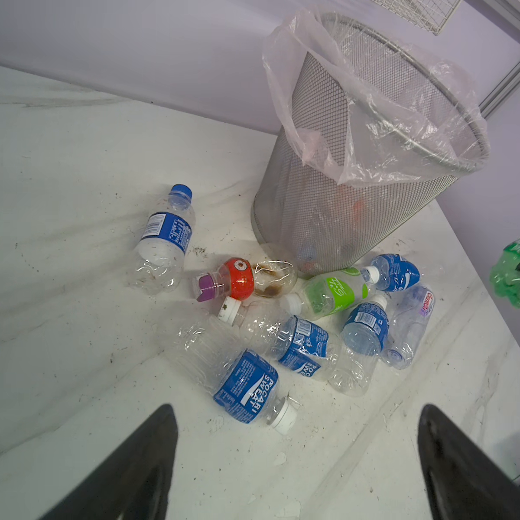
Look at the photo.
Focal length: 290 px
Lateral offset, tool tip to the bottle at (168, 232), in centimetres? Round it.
Left 16 cm.
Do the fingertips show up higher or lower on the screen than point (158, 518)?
Higher.
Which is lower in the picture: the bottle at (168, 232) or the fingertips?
The fingertips.
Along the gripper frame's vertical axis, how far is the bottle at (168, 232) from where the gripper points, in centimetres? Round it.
Down 5 cm.
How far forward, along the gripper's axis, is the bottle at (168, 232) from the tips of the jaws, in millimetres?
280 mm.
